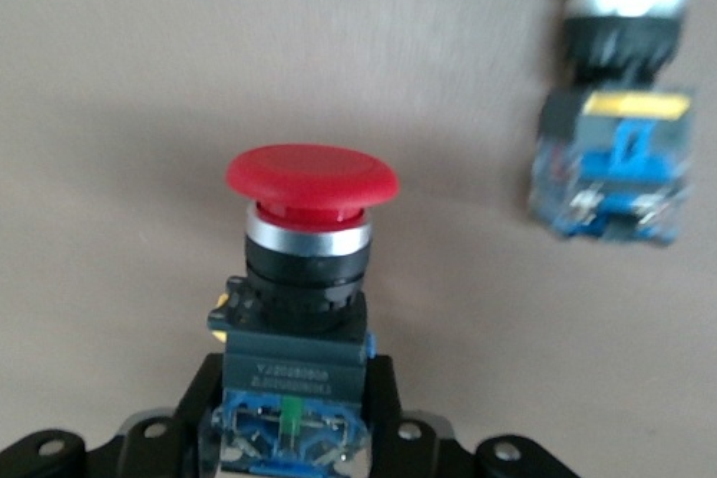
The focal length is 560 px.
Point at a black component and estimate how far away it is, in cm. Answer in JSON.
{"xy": [613, 49], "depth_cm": 14.0}
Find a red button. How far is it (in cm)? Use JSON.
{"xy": [316, 188], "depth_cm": 11.8}
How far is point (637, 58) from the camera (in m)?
0.140
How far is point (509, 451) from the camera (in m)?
0.107
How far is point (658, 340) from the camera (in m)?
0.182
